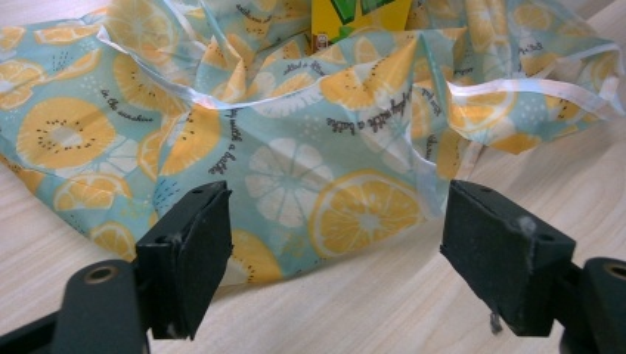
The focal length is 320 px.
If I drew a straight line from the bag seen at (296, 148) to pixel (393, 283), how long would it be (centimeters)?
7.7 cm
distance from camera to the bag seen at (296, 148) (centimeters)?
14.2 cm
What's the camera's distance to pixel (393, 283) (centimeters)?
14.9 cm
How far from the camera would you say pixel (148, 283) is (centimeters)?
6.5 cm
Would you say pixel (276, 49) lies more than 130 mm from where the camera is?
yes
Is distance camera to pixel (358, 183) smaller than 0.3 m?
yes
